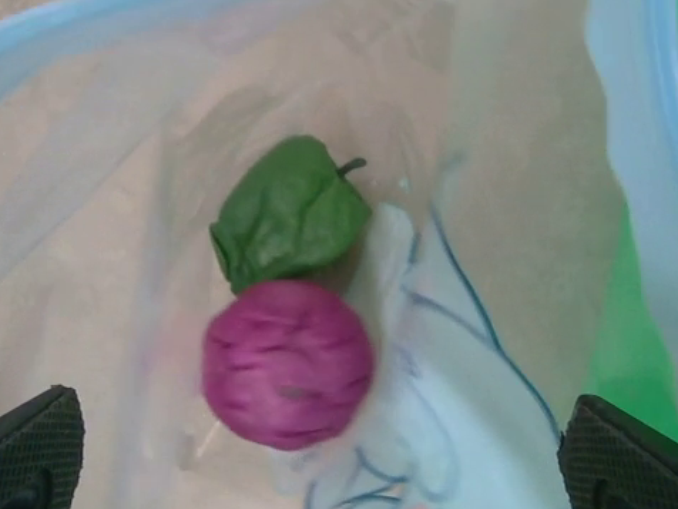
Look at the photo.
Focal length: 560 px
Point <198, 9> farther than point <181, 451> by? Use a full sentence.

How much farther point <198, 9> is than point <181, 451> from the camera: 0.052 meters.

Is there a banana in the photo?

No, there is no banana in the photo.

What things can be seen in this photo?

A green pepper-like object, a round magenta object, a translucent plastic bag and two dark gripper fingers are in view.

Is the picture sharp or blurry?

The picture is somewhat soft and blurry.

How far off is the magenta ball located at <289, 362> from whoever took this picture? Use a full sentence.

Measured from the camera, the magenta ball located at <289, 362> is 0.247 meters away.

